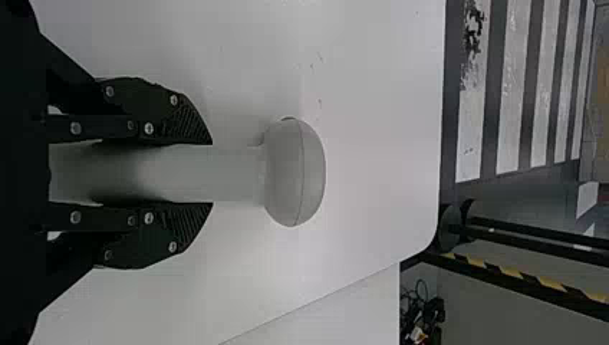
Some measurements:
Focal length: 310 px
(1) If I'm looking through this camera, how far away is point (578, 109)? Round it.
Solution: 14 ft
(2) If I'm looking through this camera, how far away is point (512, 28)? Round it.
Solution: 8 ft
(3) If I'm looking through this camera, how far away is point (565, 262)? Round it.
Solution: 6 ft
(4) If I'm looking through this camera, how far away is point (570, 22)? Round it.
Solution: 12 ft
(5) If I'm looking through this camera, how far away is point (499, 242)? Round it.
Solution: 6 ft
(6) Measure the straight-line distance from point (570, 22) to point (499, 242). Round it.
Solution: 12 ft
